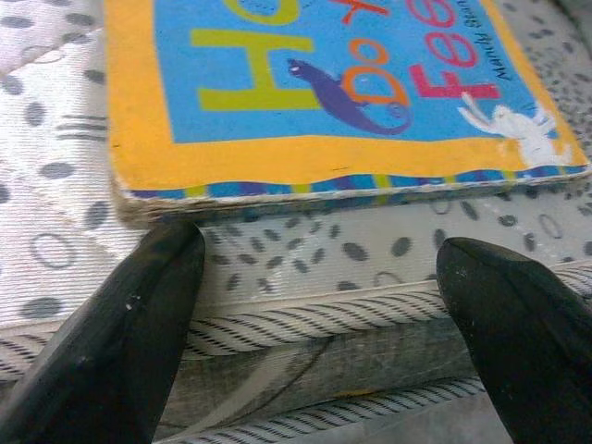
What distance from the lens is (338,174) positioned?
0.116 metres

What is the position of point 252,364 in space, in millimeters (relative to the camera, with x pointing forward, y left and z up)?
(99, 13, -38)

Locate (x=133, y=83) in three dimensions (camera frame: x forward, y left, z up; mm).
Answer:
(109, 48, 39)

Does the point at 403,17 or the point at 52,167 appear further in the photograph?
the point at 403,17

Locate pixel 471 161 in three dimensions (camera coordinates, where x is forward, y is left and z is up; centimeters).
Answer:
(13.7, -6.2, 2.1)

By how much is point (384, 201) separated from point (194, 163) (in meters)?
0.059

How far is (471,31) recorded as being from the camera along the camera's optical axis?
0.173 meters

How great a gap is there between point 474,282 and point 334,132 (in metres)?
0.062

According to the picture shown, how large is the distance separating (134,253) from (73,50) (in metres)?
0.079

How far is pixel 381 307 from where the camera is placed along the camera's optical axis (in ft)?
0.340

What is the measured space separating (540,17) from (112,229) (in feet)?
0.794

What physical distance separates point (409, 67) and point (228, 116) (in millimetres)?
79

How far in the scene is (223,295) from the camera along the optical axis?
100 mm

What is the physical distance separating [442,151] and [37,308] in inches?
5.07

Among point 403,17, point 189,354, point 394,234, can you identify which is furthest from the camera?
point 403,17

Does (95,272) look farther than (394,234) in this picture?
No

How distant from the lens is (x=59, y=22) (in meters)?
0.118

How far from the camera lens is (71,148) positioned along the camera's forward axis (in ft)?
0.334

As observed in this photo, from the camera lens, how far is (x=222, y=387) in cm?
9.8

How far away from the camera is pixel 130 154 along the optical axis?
100 mm

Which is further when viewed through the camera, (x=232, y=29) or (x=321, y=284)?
(x=232, y=29)

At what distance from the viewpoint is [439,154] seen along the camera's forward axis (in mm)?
134

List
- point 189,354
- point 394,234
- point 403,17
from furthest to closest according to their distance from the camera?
point 403,17, point 394,234, point 189,354
